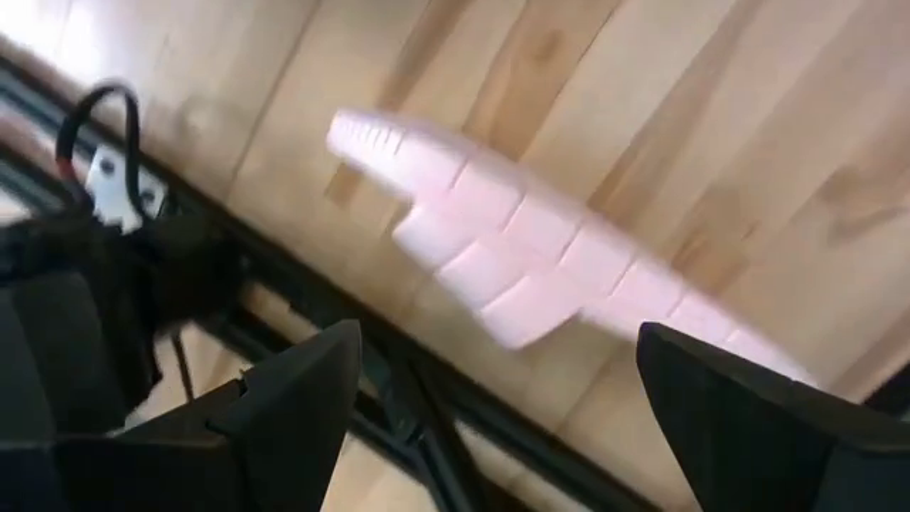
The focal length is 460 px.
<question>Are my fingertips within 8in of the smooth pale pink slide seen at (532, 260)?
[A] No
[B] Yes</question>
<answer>B</answer>
